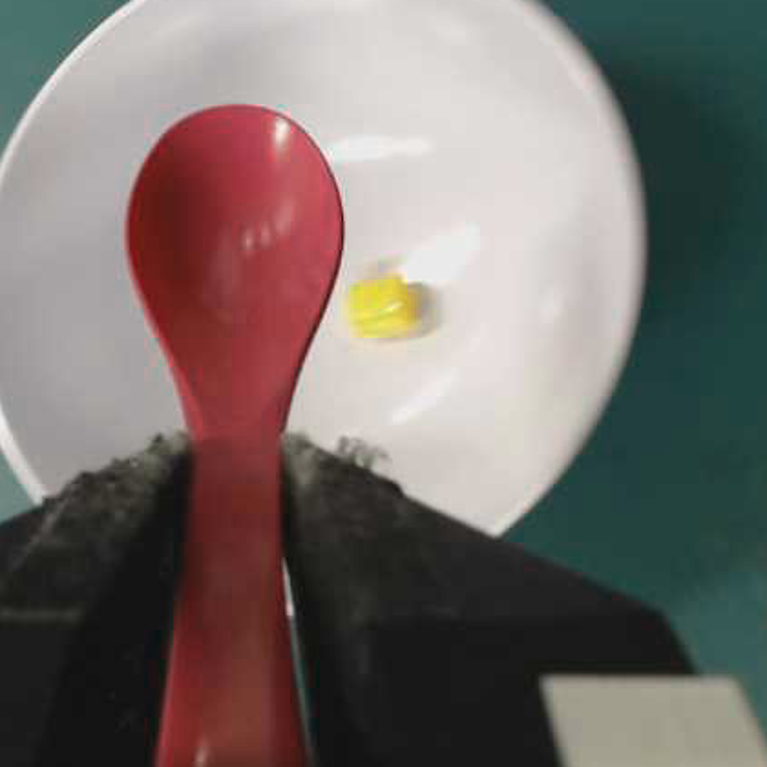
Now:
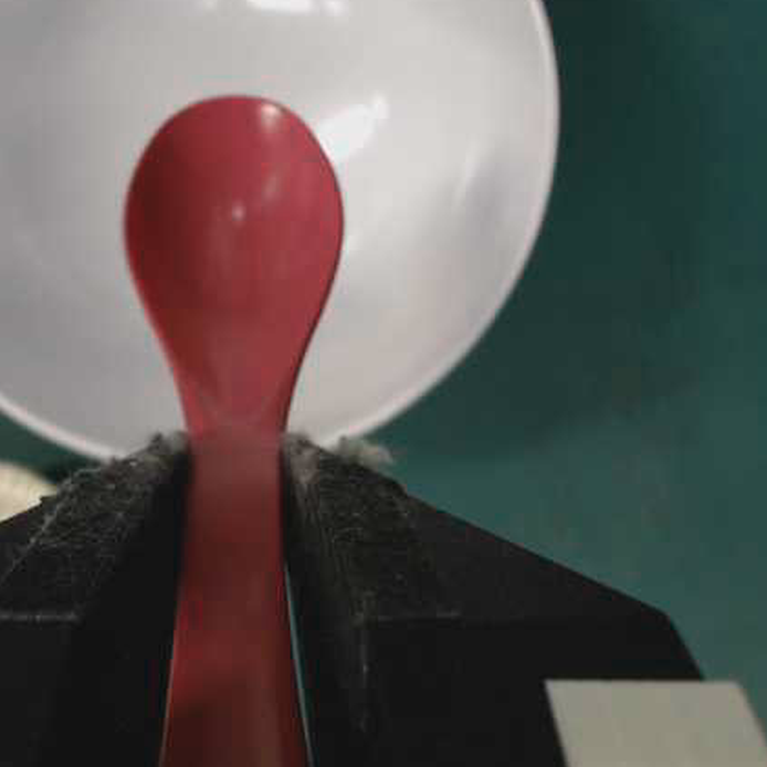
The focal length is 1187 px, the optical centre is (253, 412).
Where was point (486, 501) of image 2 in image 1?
hidden
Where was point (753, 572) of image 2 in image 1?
out of view
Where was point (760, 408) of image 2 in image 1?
out of view
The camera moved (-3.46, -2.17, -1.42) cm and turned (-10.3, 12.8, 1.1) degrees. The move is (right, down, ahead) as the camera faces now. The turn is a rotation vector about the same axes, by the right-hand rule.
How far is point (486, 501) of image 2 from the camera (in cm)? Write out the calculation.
Same point in image 1: hidden, so can't triangulate
Depth by eye ≈ 33.5 cm
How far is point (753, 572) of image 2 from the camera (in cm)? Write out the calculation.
Same point in image 1: out of view, so can't triangulate
Depth by eye ≈ 32.8 cm
